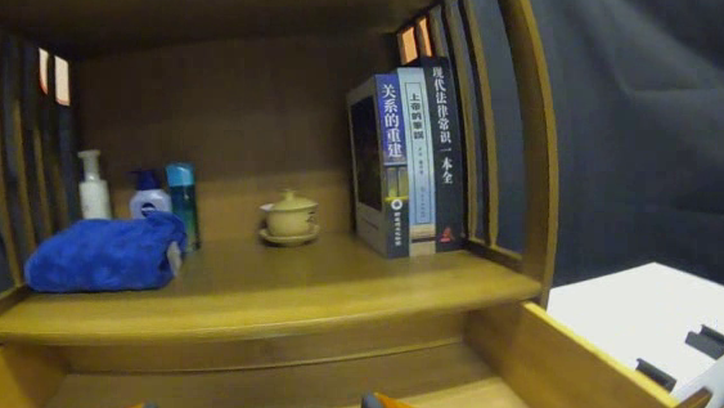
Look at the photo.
Checking the surface at 131,358 against the surface at 241,39, the one with less depth is the surface at 131,358.
The photo places the surface at 364,8 at a depth of 547 mm.
In camera coordinates, the surface at 139,94 has a depth of 596 mm.
The distance separating the surface at 58,67 and the surface at 364,8 is roughly 480 mm.
In camera coordinates, the surface at 58,67 has a depth of 504 mm.
Weighing the surface at 239,264 against the surface at 529,376 for camera distance, the nearer is the surface at 529,376.
